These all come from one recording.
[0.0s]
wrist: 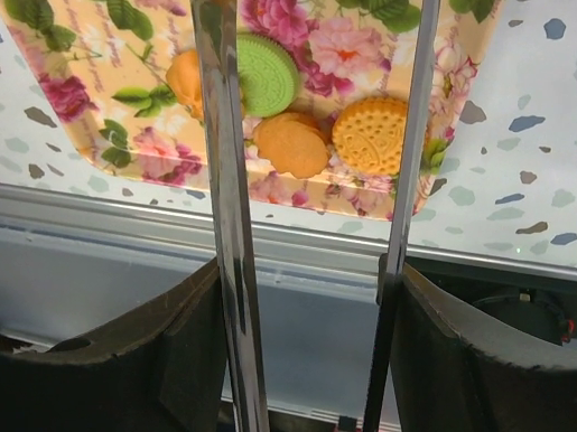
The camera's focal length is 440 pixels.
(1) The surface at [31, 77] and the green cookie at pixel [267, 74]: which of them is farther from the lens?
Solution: The surface at [31, 77].
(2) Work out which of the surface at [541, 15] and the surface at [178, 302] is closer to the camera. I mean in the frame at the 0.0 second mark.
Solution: The surface at [178, 302].
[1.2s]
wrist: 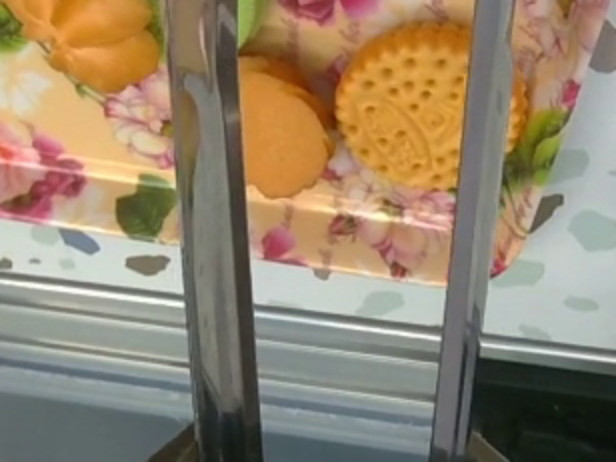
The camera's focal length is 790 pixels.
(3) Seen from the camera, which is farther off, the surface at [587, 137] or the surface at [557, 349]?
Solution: The surface at [557, 349].
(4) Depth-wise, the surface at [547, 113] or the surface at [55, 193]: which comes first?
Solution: The surface at [547, 113].
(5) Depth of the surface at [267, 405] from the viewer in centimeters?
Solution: 34.7 centimeters.
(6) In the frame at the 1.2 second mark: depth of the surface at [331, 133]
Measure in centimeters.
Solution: 21.2 centimeters.
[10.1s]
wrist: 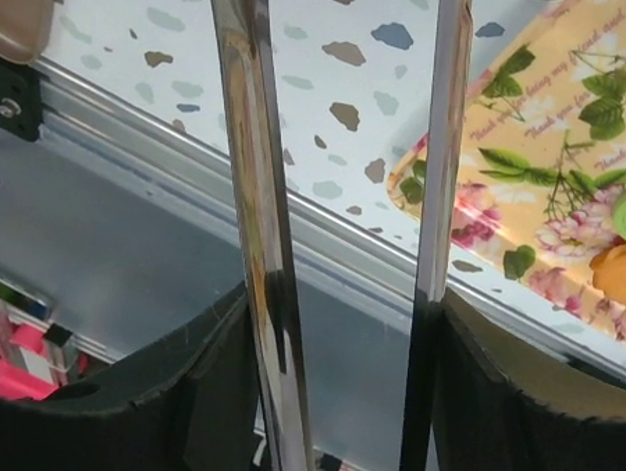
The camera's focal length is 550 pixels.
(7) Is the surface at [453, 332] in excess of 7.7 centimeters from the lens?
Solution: Yes.
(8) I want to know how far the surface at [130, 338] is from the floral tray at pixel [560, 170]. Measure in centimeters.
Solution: 58.0 centimeters.
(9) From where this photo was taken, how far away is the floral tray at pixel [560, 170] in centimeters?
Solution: 25.5 centimeters.
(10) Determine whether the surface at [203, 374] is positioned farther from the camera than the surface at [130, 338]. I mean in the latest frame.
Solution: No.
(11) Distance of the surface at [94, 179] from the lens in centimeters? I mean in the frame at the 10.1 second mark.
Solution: 41.8 centimeters.
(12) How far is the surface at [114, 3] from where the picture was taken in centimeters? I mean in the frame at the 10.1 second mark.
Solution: 28.1 centimeters.
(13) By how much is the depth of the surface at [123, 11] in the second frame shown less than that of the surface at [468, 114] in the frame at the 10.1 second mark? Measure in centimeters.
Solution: 6.4 centimeters.
